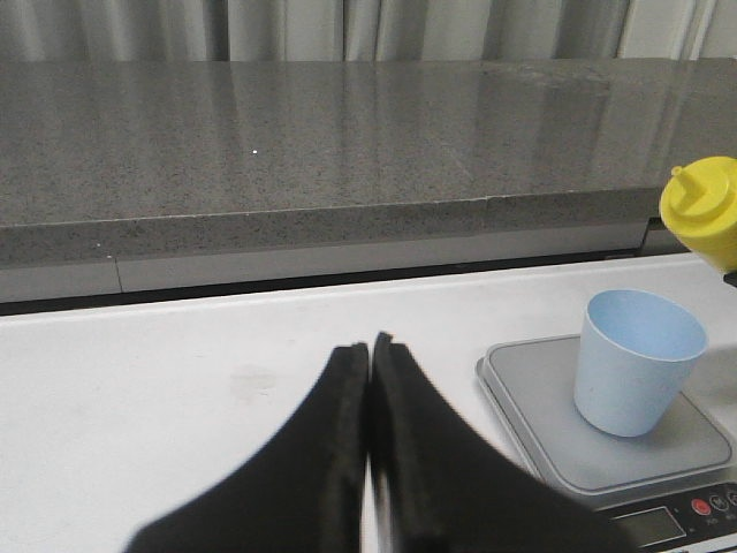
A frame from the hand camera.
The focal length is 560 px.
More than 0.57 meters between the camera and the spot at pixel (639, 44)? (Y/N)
Y
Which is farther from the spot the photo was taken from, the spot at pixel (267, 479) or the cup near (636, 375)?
cup near (636, 375)
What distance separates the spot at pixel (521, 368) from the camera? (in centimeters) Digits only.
45.3
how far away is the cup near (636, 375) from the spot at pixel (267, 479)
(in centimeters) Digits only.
34.1
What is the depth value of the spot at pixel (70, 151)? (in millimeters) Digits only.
644
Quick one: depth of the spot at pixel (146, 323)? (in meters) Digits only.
0.541
